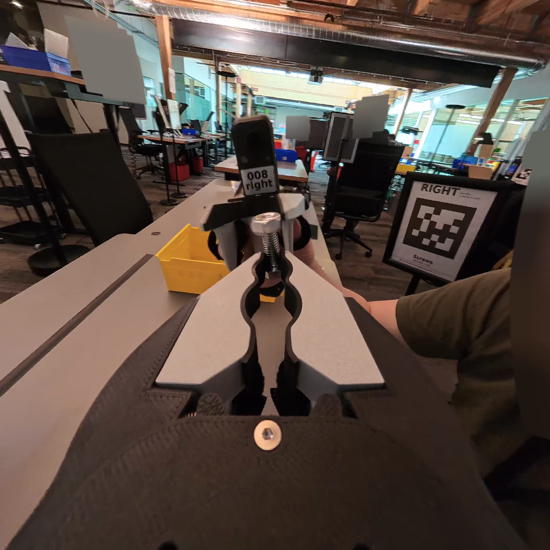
**How far apart are pixel column 115, row 336 and pixel column 460, row 514 in real space, point to point? Answer in a sentence.**
The straight-line distance between pixel column 115, row 336 and pixel column 460, row 514 is 52.7 cm.

**Let me know the depth of pixel column 349, row 204. Answer in a sentence.**
The estimated depth of pixel column 349, row 204 from the camera is 221.3 cm.

**Tell me the distance from the viewpoint to pixel column 2, row 359. Answer in a sentence.**
The estimated depth of pixel column 2, row 359 from the camera is 37.4 cm.

**distance from camera to pixel column 109, row 394? Answer in a sentence.**
Looking through the camera, pixel column 109, row 394 is about 6.2 cm away.

**For pixel column 115, row 336 and pixel column 460, row 514, which is farther from the camera? Answer in a sentence.**
Between pixel column 115, row 336 and pixel column 460, row 514, the more distant from the lens is pixel column 115, row 336.

**camera to pixel column 91, row 226 distance pls
Answer in a sentence.**
From where the picture was taken, pixel column 91, row 226 is about 83.0 cm away.

**Where along the depth axis is pixel column 364, row 61, counting from the camera? Answer in a sentence.**
Pixel column 364, row 61 appears at a camera distance of 480.5 cm.

